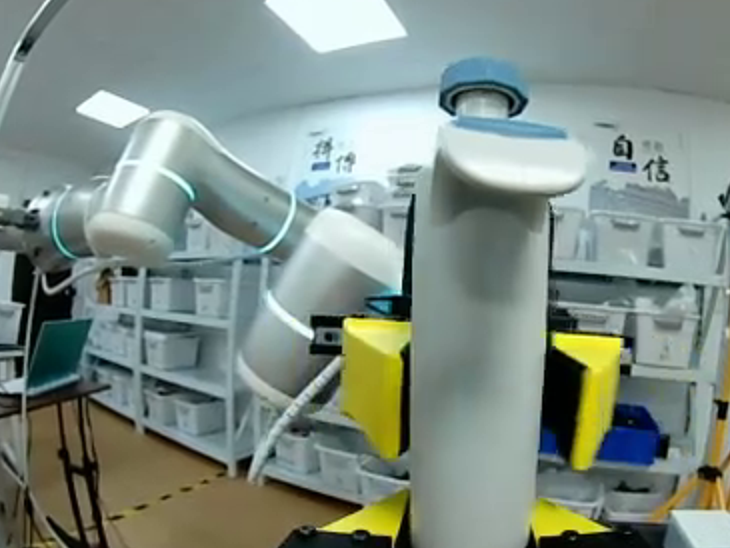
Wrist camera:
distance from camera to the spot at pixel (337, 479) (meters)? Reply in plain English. The distance from the camera to the spot at pixel (337, 479) is 2.03 m.
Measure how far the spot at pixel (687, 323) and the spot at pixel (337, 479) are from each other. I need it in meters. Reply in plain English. The actual distance between the spot at pixel (687, 323) and the spot at pixel (337, 479) is close to 1.84 m.
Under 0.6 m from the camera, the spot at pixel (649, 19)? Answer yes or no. no
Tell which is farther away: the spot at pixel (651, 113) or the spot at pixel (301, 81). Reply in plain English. Between the spot at pixel (651, 113) and the spot at pixel (301, 81), the object deeper in the scene is the spot at pixel (301, 81).
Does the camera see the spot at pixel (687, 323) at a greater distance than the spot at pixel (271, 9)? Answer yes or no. no
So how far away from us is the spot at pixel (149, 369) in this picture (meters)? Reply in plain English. Along the camera's viewing axis, the spot at pixel (149, 369) is 2.85 m out.
